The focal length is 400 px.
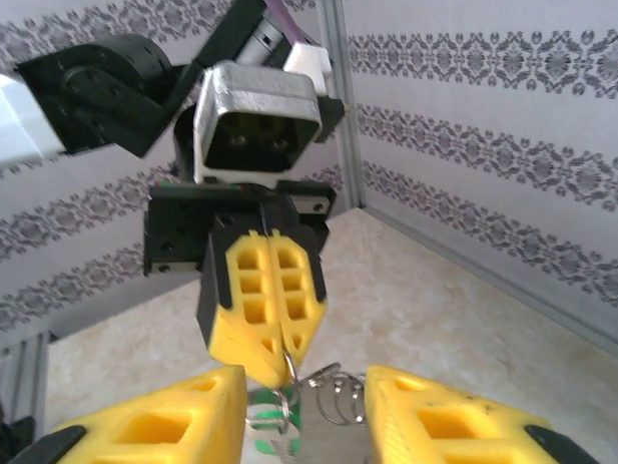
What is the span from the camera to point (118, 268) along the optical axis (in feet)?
2.578

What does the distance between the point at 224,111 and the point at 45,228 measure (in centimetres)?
70.8

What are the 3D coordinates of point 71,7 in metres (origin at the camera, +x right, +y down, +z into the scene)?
(-0.361, -0.341, 0.591)

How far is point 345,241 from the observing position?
2.785 ft

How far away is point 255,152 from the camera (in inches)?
6.75

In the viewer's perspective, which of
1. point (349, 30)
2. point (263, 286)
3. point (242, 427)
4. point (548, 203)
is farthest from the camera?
point (349, 30)

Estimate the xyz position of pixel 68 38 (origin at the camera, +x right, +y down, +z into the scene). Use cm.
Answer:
(-37.2, -29.9, 60.2)

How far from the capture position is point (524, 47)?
1.657ft

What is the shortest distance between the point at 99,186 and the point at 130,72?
1.855ft

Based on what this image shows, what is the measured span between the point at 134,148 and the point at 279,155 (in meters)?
0.112

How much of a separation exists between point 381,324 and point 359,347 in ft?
0.188

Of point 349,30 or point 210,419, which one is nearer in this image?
point 210,419

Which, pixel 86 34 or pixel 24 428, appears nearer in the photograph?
pixel 24 428

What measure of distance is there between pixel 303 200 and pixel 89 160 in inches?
24.25

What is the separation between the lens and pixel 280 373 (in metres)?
0.157

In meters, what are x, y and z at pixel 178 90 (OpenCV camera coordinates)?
(-0.078, -0.084, 0.234)

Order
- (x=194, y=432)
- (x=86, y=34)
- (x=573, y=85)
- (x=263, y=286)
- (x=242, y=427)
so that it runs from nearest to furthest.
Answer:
1. (x=194, y=432)
2. (x=242, y=427)
3. (x=263, y=286)
4. (x=573, y=85)
5. (x=86, y=34)

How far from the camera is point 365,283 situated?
71.9 centimetres

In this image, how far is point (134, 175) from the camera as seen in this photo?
28.95 inches

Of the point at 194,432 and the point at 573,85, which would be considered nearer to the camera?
the point at 194,432

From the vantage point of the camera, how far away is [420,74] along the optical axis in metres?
0.676

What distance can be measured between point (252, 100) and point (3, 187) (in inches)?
27.31

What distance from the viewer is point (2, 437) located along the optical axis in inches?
20.29
